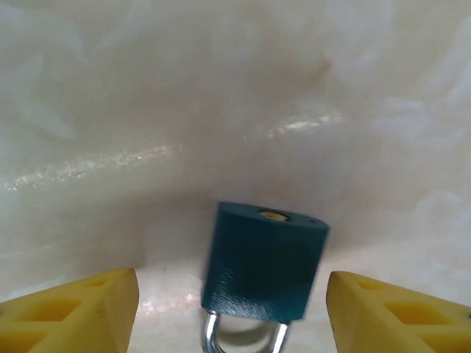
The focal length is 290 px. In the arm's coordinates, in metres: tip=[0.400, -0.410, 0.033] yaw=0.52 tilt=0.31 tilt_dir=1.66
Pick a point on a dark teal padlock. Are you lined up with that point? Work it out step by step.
Dark teal padlock: pixel (266, 265)
Spot straight below the gripper: (233, 284)
Gap right in the picture ≈ 0.010 m
Gap up in the picture ≈ 0.007 m
Picture right, in the arm's axes = (cos(yaw), sin(yaw)) = (cos(0.52), sin(0.52)) = (0.868, 0.497)
Picture up, in the arm's axes = (-sin(yaw), cos(yaw)) = (-0.497, 0.868)
Move = gap right · picture right + gap up · picture up = 0.010 · (0.868, 0.497) + 0.007 · (-0.497, 0.868) = (0.005, 0.011) m
Target = tip + move = (0.400, -0.410) + (0.005, 0.011) = (0.405, -0.399) m
Distance to move = √(0.005² + 0.011²) = 0.012 m
Lined up (within 0.02 m)? 0.012 < 0.02, so yes
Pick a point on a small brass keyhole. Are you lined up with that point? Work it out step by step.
Small brass keyhole: pixel (271, 215)
Spot straight below the gripper: (233, 284)
Gap right in the picture ≈ 0.012 m
Gap up in the picture ≈ 0.022 m
Picture right, in the arm's axes = (cos(yaw), sin(yaw)) = (cos(0.52), sin(0.52)) = (0.868, 0.497)
Picture up, in the arm's axes = (-sin(yaw), cos(yaw)) = (-0.497, 0.868)
Move = gap right · picture right + gap up · picture up = 0.012 · (0.868, 0.497) + 0.022 · (-0.497, 0.868) = (-0.001, 0.025) m
Target = tip + move = (0.400, -0.410) + (-0.001, 0.025) = (0.399, -0.385) m
Distance to move = √((-0.001)² + 0.025²) = 0.025 m
Lined up (within 0.02 m)? 0.025 ≥ 0.02, so no
